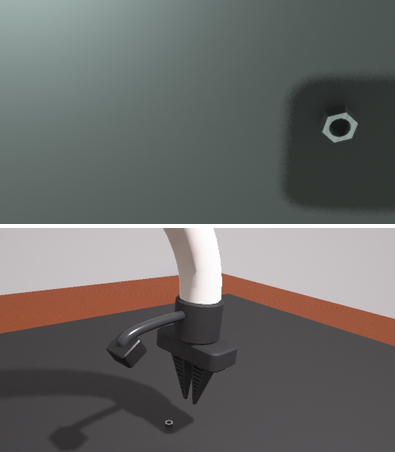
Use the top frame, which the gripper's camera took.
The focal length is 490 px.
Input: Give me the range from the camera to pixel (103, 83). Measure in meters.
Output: 0.203 m
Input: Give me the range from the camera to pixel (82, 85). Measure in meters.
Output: 0.204 m
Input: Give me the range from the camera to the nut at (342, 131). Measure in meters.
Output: 0.199 m
